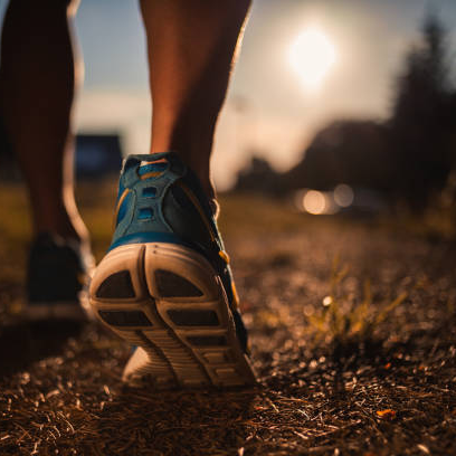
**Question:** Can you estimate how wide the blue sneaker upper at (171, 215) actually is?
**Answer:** Something like 10 cm.

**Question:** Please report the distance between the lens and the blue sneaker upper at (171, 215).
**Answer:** It's roughly 42 cm from the lens.

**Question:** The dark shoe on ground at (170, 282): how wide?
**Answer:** roughly 12 cm

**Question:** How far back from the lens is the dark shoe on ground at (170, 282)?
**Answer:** The depth is 38 cm.

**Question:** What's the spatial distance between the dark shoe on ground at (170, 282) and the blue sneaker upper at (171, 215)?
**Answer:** Approximately 6 cm.

